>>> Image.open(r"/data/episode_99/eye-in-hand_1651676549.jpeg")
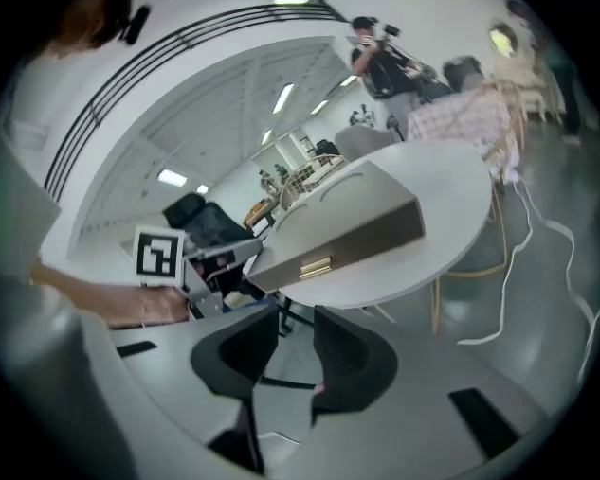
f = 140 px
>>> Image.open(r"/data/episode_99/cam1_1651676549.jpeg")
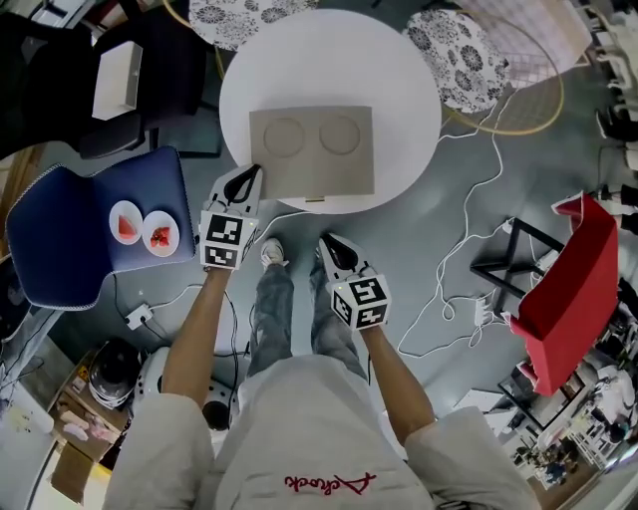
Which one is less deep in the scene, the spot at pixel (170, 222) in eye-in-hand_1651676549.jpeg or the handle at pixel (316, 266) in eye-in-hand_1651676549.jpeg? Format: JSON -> {"answer": "handle at pixel (316, 266) in eye-in-hand_1651676549.jpeg"}
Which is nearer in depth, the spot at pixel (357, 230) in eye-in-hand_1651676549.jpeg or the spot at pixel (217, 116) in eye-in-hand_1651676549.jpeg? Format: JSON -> {"answer": "spot at pixel (357, 230) in eye-in-hand_1651676549.jpeg"}
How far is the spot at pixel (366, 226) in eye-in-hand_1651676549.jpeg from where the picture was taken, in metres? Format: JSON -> {"answer_m": 0.126}
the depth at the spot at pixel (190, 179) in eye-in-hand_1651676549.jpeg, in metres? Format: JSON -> {"answer_m": 3.458}
